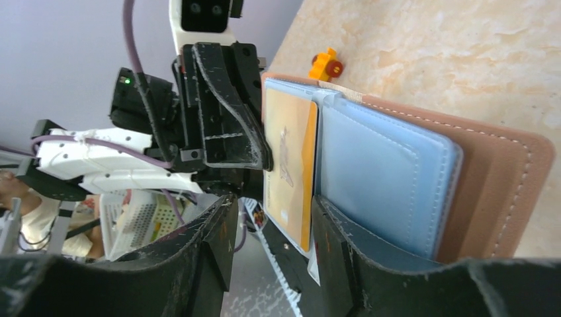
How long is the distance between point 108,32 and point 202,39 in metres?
0.455

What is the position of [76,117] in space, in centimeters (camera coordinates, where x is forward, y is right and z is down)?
(63.1, -45.6, -9.5)

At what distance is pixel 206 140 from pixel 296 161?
3.91 inches

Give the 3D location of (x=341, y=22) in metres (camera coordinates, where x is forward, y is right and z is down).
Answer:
(0.516, 0.109, -0.251)

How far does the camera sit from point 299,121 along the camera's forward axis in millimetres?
147

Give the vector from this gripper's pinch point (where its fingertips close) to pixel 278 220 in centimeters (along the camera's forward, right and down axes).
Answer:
(3.6, 0.3, 1.8)

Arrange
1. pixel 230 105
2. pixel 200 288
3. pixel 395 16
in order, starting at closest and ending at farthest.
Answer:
pixel 200 288 → pixel 230 105 → pixel 395 16

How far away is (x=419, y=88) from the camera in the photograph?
35.7cm

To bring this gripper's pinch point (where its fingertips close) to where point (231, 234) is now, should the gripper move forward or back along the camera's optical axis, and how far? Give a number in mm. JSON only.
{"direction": "back", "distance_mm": 25}

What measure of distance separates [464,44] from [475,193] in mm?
296

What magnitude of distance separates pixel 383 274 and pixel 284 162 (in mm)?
123

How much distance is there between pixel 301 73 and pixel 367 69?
169 mm

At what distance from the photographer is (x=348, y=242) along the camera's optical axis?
0.275 feet

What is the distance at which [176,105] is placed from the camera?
297 mm

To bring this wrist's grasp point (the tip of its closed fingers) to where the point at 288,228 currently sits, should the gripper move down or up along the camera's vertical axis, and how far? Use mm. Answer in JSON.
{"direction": "down", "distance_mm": 21}

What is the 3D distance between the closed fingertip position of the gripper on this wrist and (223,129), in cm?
9.9

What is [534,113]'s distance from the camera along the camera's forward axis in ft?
0.849

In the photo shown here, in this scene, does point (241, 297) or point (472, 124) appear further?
point (241, 297)

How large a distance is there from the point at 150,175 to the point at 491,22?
48.6 centimetres

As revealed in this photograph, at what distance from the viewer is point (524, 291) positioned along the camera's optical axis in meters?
0.031

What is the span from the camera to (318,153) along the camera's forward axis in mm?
140

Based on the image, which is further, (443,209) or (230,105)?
(230,105)

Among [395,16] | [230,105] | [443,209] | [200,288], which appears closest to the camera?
[200,288]

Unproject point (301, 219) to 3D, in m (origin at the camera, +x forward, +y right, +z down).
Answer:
(0.160, 0.012, 0.033)

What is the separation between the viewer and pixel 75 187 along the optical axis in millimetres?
451

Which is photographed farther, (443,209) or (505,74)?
(505,74)

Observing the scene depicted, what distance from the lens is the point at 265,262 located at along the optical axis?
1.669 feet
